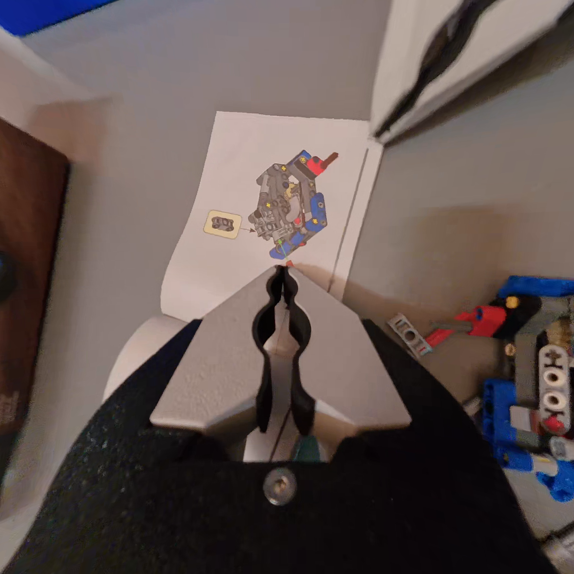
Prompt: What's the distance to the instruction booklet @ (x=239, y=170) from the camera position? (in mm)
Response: 170 mm

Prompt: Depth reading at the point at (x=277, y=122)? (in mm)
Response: 168 mm

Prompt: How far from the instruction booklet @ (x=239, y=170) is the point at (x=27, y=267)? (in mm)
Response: 151 mm

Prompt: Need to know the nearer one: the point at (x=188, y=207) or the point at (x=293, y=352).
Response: the point at (x=293, y=352)

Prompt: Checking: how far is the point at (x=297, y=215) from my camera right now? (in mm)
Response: 157 mm

